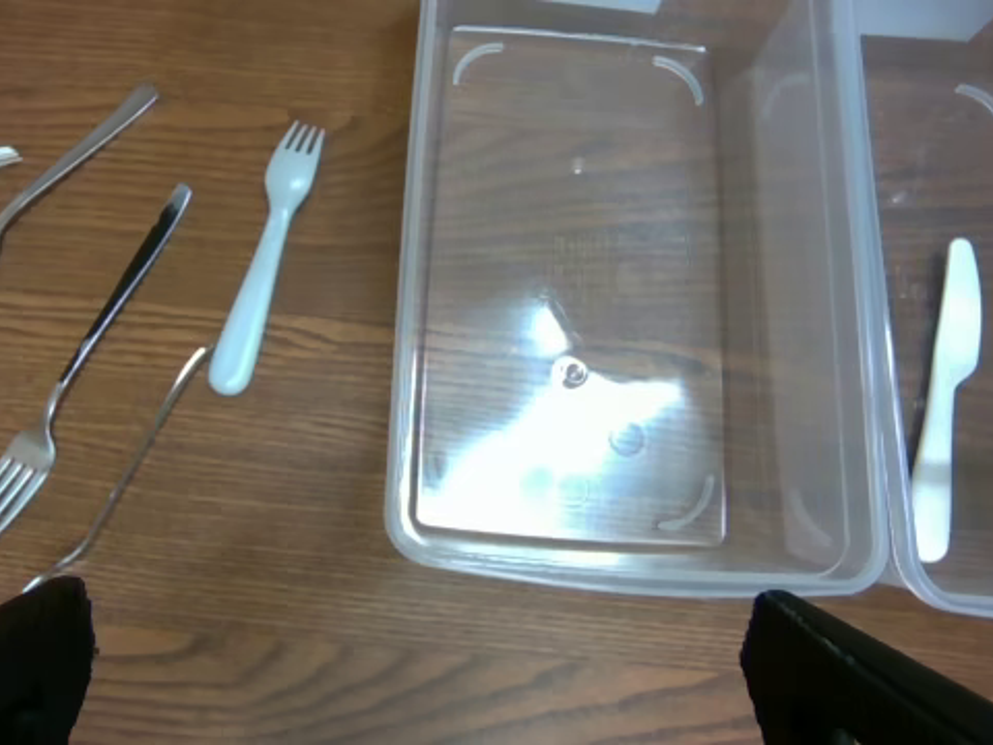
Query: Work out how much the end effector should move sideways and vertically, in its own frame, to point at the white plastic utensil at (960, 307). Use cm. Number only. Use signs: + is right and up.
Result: (29.4, -5.5)
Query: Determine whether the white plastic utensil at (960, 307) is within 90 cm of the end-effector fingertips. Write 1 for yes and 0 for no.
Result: 1
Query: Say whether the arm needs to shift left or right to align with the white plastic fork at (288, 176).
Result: left
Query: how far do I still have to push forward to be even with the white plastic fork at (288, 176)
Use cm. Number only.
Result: 30.7
